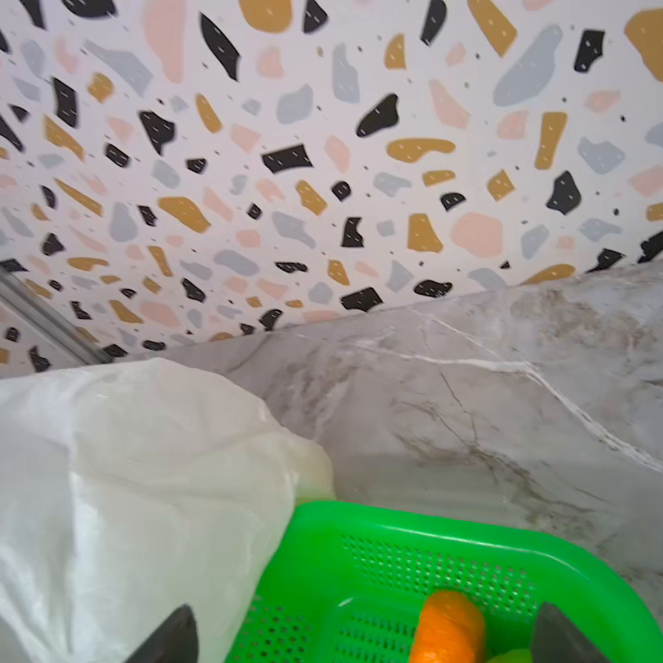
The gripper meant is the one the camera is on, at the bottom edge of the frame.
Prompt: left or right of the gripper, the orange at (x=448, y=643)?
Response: right

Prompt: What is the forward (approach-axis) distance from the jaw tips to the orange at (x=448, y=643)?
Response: approximately 10.9 cm

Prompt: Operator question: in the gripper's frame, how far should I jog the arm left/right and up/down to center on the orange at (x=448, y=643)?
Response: right by 5.0 cm and down by 16.6 cm

